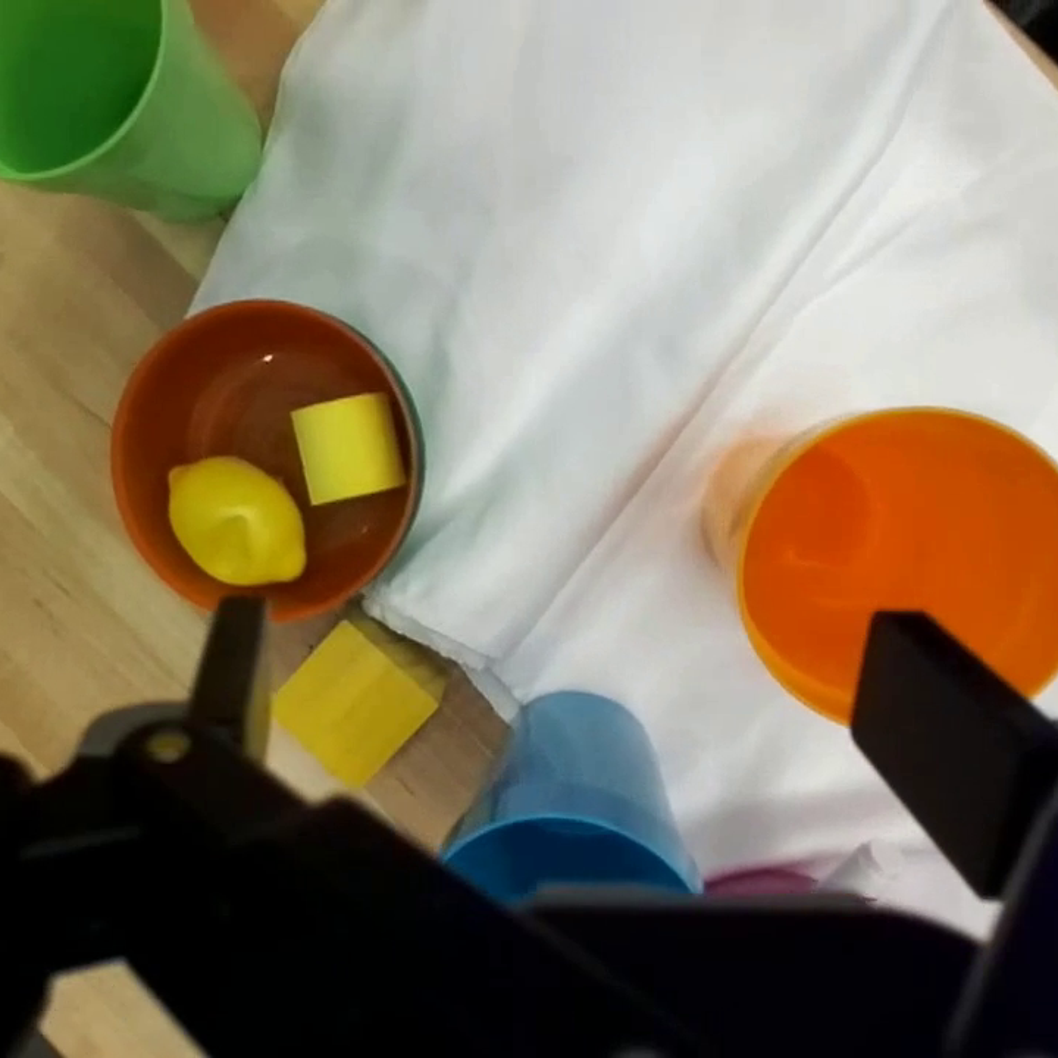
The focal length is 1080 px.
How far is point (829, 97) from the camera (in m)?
0.40
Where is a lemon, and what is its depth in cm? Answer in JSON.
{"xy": [235, 520], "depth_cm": 40.3}
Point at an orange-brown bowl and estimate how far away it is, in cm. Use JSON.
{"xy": [227, 398], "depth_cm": 44.6}
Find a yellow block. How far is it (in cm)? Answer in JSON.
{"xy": [356, 706], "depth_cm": 41.7}
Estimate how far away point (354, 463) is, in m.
0.39
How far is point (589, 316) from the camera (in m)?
0.42
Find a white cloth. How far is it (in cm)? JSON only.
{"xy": [550, 278], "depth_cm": 42.5}
